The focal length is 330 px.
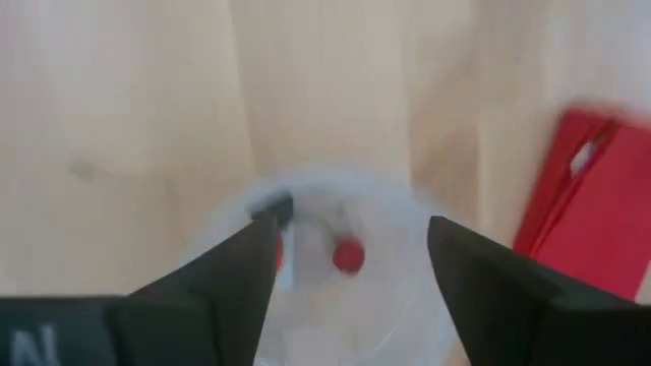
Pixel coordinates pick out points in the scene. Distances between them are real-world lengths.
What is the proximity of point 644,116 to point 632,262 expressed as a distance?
103mm

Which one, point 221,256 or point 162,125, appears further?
point 162,125

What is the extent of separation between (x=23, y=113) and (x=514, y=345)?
0.227 meters

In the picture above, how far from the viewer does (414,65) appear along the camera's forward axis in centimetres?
19.6

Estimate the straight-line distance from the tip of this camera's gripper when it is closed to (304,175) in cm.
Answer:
9.2

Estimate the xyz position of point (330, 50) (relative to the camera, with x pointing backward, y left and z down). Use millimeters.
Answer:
(-187, -3, -74)

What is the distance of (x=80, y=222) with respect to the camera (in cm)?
17.8

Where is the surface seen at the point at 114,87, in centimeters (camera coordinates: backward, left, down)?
(-17.1, 11.1, -4.9)

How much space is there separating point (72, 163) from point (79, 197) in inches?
0.74

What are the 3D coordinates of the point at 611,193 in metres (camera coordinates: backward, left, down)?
(-0.208, -0.183, 0.008)

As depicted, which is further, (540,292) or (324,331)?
(324,331)

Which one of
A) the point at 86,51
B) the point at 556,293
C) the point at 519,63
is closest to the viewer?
the point at 556,293

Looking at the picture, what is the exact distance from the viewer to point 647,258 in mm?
226

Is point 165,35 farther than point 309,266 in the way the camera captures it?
No

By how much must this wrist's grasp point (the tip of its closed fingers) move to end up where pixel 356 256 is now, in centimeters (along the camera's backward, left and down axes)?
(-9.8, -0.9, 2.9)

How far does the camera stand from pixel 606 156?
0.201 meters

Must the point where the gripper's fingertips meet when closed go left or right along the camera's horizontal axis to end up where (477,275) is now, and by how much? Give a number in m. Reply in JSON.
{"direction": "right", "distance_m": 0.026}

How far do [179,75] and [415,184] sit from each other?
0.151 metres

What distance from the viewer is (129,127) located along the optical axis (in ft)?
0.575

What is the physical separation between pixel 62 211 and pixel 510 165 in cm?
27.0

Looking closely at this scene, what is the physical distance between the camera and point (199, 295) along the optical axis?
0.197 ft

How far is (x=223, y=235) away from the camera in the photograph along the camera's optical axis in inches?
7.60

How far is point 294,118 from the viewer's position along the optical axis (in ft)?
0.622

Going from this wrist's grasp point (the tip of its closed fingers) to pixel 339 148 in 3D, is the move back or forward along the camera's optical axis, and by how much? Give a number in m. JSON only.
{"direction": "forward", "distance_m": 0.088}

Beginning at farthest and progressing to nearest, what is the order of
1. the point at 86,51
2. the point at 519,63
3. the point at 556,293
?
the point at 519,63, the point at 86,51, the point at 556,293

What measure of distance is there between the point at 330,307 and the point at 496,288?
15.8 cm

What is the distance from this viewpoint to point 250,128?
18.6 centimetres
